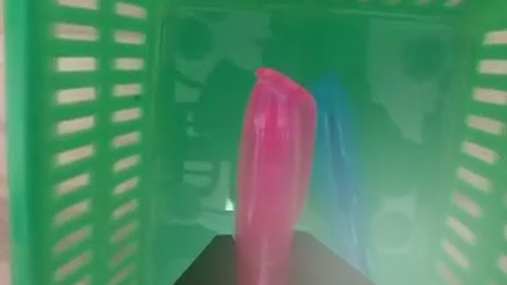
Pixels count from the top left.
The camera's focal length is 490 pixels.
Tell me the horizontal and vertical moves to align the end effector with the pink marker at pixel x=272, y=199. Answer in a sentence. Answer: The move is 0.001 meters right and 0.016 meters up.
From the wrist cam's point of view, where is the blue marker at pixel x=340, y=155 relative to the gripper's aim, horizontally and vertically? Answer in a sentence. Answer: It needs 0.026 meters right and 0.011 meters up.
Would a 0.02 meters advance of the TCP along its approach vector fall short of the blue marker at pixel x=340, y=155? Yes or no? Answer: yes
